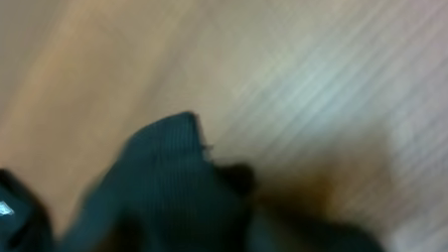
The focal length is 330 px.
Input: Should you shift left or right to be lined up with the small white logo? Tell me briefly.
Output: My answer: left.
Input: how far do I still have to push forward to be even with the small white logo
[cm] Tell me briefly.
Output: About 24.7 centimeters along the axis.
